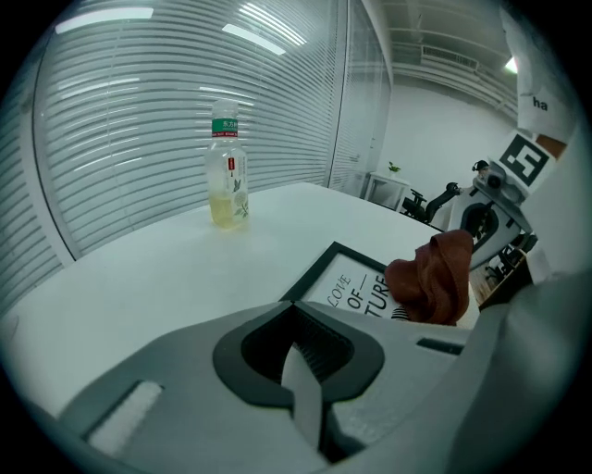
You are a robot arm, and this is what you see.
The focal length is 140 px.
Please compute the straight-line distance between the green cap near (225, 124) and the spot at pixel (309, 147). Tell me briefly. Just about 548 mm.
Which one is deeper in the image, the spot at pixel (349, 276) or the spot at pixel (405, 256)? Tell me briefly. The spot at pixel (405, 256) is further.
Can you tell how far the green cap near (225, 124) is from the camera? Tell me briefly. It's roughly 157 mm from the lens.
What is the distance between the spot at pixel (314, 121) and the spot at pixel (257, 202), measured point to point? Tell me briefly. Roughly 523 mm in a straight line.
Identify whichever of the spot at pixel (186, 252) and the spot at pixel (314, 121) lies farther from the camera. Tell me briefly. The farther one is the spot at pixel (314, 121).
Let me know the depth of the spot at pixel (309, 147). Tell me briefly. Close to 608 mm.
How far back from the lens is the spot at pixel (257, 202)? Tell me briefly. It's 359 mm away.
